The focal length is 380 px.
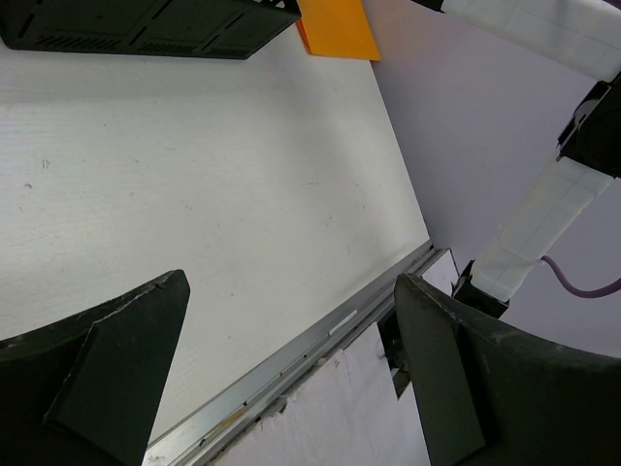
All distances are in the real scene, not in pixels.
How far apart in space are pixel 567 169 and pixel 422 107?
0.440 m

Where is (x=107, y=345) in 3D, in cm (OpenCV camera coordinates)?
(-4.7, 2.6, 9.1)

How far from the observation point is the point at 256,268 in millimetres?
379

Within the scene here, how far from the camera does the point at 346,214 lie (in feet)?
1.772

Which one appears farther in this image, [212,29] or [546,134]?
[546,134]

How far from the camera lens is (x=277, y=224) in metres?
0.420

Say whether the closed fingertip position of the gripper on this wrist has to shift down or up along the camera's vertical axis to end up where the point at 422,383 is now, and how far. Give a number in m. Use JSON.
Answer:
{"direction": "down", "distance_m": 0.028}

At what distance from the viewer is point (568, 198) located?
0.411m

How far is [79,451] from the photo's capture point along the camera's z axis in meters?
0.082

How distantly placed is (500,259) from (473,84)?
41.7 cm

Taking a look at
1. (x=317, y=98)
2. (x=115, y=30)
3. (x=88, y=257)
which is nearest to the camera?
(x=88, y=257)

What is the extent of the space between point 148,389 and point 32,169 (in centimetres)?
20.4

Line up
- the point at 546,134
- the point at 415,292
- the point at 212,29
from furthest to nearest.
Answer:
the point at 546,134 → the point at 212,29 → the point at 415,292

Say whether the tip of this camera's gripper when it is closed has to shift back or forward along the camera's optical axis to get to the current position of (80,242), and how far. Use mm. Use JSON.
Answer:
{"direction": "forward", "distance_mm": 107}

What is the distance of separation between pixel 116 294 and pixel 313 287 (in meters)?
0.228

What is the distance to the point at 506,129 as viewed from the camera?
71.8 centimetres

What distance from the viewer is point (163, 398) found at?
0.903 ft

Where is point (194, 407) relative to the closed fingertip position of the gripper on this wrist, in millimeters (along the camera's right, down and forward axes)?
(-79, 115, 143)

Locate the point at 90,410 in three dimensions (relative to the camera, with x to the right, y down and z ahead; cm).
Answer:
(-4.8, 3.9, 8.4)

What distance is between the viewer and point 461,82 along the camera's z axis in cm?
74.0

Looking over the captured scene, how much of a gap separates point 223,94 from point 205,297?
0.714ft

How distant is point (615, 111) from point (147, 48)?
42.7 cm

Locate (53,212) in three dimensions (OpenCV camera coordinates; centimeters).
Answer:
(-16.4, -1.6, 24.9)

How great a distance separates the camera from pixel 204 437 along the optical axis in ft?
0.981

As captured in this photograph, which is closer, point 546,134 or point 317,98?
point 317,98

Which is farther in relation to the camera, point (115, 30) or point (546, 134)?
point (546, 134)

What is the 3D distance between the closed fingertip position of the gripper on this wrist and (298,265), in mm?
281
